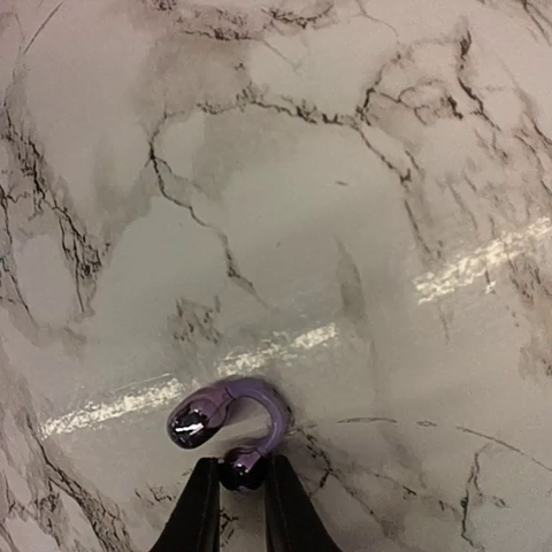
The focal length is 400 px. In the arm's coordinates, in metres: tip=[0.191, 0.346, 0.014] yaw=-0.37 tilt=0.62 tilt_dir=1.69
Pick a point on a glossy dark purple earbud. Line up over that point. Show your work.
Glossy dark purple earbud: at (199, 416)
Going straight down, the gripper lands at: (244, 474)
Gap right in the image ≈ -0.009 m
Gap up in the image ≈ 0.017 m
Image right, in the arm's axes = (cos(yaw), sin(yaw)) = (cos(-0.37), sin(-0.37)) = (0.932, -0.362)
Image up, in the arm's axes = (-sin(yaw), cos(yaw)) = (0.362, 0.932)
Move = gap right × image right + gap up × image up = -0.009 × (0.932, -0.362) + 0.017 × (0.362, 0.932) = (-0.002, 0.019) m
Goal = tip + move = (0.191, 0.346) + (-0.002, 0.019) = (0.189, 0.365) m
Length of the move = √((-0.002)² + 0.019²) = 0.019 m
Lined up to begin with (within 0.02 m)? 0.019 < 0.02, so yes
